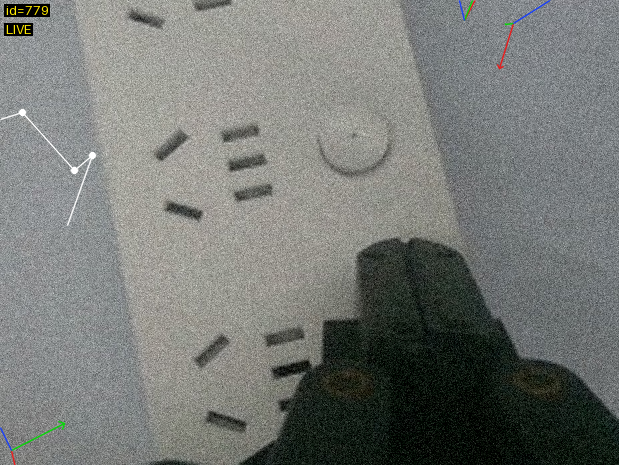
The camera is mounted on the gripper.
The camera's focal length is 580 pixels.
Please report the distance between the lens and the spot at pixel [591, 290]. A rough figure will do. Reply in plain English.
The spot at pixel [591, 290] lies at roughly 14cm from the camera.

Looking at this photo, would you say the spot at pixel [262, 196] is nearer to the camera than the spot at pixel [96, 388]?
yes

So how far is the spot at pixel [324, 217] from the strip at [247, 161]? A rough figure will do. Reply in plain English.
The 3D distance between the spot at pixel [324, 217] and the strip at [247, 161] comes to 2cm.

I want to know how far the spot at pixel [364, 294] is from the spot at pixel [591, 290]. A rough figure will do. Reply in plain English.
A string stretched from the spot at pixel [364, 294] to the spot at pixel [591, 290] would measure 9cm.

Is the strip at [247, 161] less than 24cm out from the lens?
yes

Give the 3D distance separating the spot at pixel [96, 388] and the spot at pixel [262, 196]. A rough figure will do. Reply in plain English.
Between the spot at pixel [96, 388] and the spot at pixel [262, 196], the distance is 7cm.

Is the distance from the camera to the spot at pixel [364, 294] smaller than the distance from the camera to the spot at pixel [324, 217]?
yes

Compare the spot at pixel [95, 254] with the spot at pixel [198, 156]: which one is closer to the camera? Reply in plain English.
For the spot at pixel [95, 254] versus the spot at pixel [198, 156], closer to the camera is the spot at pixel [198, 156].

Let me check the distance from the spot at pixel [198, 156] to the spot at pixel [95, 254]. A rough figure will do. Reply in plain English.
A string stretched from the spot at pixel [198, 156] to the spot at pixel [95, 254] would measure 5cm.

